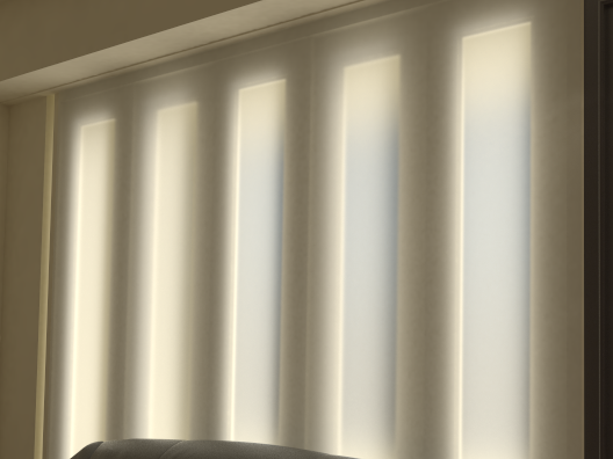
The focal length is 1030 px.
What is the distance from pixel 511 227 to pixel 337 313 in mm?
787

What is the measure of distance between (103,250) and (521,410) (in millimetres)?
2312

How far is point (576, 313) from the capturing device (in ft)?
10.8

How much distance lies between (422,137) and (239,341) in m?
1.16

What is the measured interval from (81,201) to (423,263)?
2056 millimetres

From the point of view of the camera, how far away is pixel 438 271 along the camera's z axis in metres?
3.63

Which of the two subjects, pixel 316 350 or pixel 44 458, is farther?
pixel 44 458

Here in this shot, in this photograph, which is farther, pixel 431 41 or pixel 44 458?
pixel 44 458

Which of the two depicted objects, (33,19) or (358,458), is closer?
(358,458)

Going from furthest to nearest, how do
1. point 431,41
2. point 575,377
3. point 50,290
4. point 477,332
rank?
point 50,290, point 431,41, point 477,332, point 575,377

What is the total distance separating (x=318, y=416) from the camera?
3.91 m

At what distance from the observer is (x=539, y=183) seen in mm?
3418

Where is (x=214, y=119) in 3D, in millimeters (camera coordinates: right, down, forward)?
(-400, -472, 4473)

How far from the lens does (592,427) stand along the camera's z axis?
3.22m

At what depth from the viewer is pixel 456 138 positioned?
12.0 ft

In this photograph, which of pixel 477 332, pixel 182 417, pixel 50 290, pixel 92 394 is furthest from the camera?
pixel 50 290

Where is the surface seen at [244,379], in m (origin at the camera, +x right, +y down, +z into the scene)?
(-0.25, 0.62, 4.19)

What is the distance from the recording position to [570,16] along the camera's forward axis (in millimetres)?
3416

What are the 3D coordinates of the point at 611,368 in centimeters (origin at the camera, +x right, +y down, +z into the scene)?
(95, 43, 323)

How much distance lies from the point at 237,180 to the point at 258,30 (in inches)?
24.4

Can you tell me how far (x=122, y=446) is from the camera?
4189 mm

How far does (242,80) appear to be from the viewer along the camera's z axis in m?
4.38

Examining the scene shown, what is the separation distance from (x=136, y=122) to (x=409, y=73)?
5.06 feet
